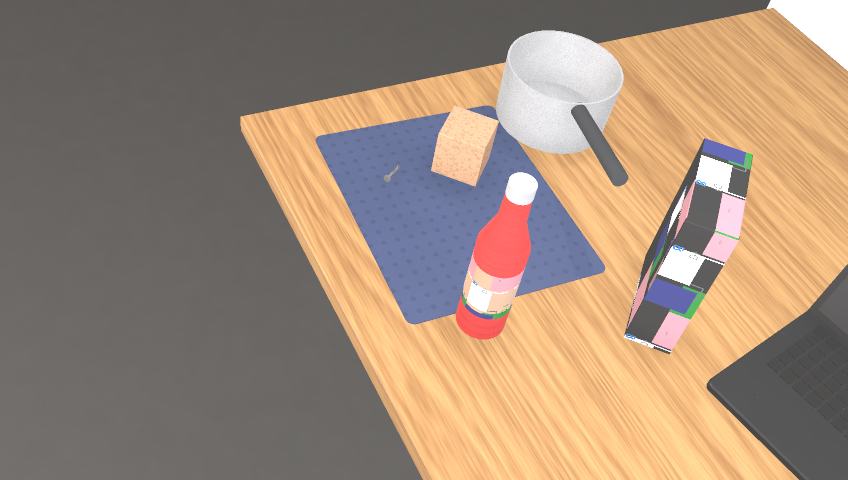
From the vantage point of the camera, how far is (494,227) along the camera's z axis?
93.0 centimetres

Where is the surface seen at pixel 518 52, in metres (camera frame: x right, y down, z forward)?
(0.141, -0.279, 1.316)

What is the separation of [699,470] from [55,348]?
4.917ft

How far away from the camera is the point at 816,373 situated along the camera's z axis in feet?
3.488

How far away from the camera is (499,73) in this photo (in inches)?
54.80

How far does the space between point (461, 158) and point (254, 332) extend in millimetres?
1039

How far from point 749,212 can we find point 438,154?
1.493 ft

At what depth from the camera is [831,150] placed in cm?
138.1

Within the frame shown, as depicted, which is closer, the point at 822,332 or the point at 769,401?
the point at 769,401

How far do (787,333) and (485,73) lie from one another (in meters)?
0.593

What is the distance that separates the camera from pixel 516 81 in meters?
1.235

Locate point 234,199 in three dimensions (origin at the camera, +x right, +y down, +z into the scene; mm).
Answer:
(-501, -107, 2334)

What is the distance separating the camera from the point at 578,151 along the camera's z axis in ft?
4.233

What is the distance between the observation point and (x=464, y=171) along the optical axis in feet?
3.932

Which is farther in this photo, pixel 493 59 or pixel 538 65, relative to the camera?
pixel 493 59

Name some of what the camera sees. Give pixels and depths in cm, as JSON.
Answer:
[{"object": "pot", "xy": [561, 79], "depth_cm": 137.9}]

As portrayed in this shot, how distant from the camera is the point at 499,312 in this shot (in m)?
1.005

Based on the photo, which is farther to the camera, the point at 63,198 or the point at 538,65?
the point at 63,198
